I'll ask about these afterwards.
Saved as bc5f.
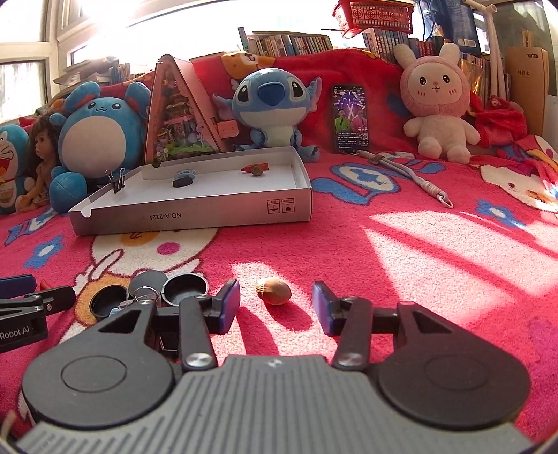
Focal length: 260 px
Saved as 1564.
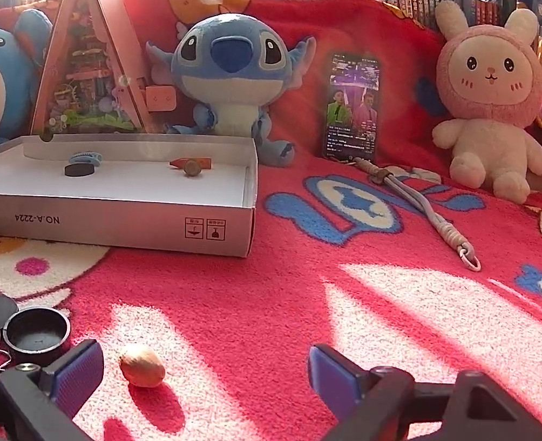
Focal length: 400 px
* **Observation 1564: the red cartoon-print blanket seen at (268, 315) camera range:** 212 mm
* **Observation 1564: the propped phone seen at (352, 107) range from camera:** 548 mm
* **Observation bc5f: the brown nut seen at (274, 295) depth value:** 153 mm
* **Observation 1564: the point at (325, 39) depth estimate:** 542 mm
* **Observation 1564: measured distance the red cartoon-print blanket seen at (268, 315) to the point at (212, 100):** 326 mm
